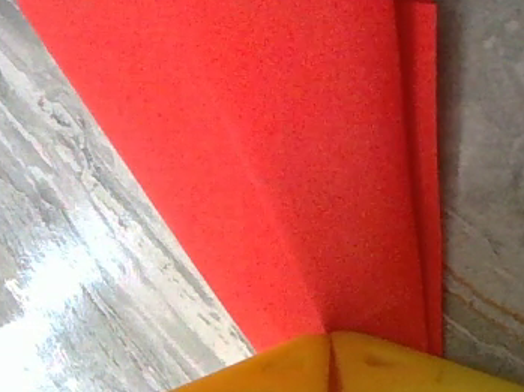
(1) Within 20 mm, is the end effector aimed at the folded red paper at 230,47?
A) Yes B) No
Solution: B
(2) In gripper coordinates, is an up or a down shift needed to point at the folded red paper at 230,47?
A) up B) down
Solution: A
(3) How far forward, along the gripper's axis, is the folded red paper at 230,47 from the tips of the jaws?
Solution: 12 mm
